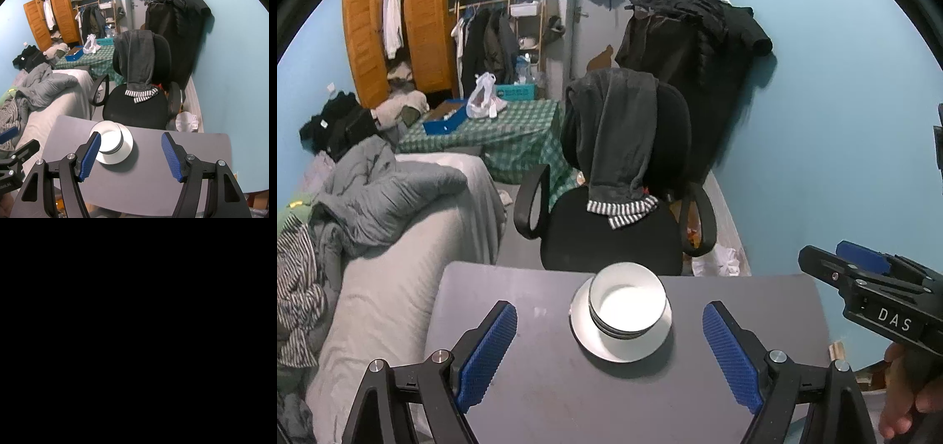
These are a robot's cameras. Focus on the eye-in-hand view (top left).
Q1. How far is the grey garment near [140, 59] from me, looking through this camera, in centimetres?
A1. I'd estimate 77.8 cm.

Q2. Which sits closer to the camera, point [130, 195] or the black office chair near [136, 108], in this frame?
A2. Point [130, 195], it seems.

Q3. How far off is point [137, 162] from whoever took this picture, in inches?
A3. I'd say 16.6 in.

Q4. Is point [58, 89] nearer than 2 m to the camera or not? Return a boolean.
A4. true

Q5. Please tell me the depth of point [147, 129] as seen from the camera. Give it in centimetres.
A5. I'd say 49.8 cm.

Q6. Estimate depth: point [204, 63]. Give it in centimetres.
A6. Approximately 74.7 cm.

